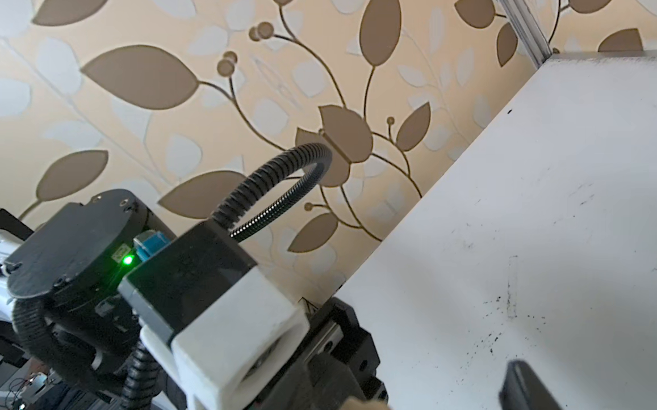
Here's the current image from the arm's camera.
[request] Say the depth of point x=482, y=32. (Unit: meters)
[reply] About 0.746 m
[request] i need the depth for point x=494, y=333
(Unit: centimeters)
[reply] About 44.0 cm
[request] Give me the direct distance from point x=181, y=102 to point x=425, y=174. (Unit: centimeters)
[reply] About 48.5 cm
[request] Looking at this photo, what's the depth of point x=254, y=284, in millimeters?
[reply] About 126 mm
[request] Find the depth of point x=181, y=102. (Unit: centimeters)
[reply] About 69.6 cm
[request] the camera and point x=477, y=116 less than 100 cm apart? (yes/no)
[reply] Yes
